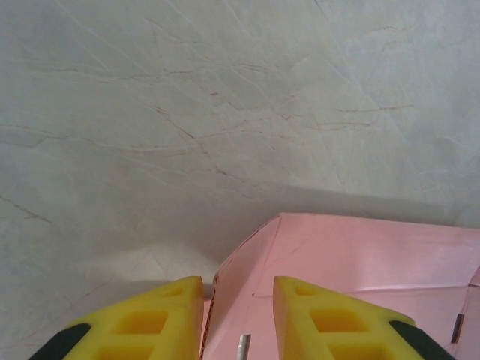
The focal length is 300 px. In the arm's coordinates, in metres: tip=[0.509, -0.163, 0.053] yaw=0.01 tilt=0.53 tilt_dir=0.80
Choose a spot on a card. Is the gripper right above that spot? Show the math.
Card: pixel (360, 255)
Spot straight below the gripper: (211, 263)
Offset right in the picture ≈ 0.075 m
Offset up in the picture ≈ -0.007 m, after correcting for the viewing angle (in raw pixels, the point is above the landing spot)
Picture right, in the arm's axes = (cos(yaw), sin(yaw)) = (cos(0.01), sin(0.01)) = (1.000, 0.010)
Picture up, in the arm's axes = (-sin(yaw), cos(yaw)) = (-0.010, 1.000)
Move = offset right × picture right + offset up × picture up = 0.075 × (1.000, 0.010) + (-0.007) × (-0.010, 1.000) = (0.075, -0.006) m
Goal = tip + move = (0.509, -0.163) + (0.075, -0.006) = (0.584, -0.169) m
Length of the move = √(0.075² + (-0.006)²) = 0.075 m
Lined up (within 0.02 m)? 0.075 ≥ 0.02, so no
